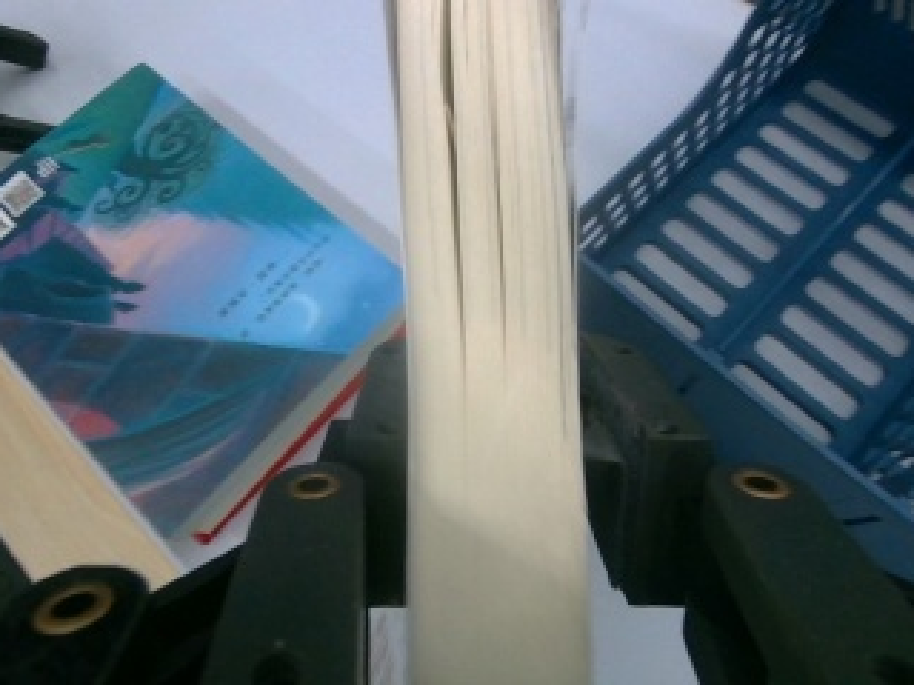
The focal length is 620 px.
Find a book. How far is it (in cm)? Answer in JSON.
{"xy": [178, 295], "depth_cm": 32.2}
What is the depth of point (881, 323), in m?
0.334
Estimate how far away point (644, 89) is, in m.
0.405
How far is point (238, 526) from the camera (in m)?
0.323
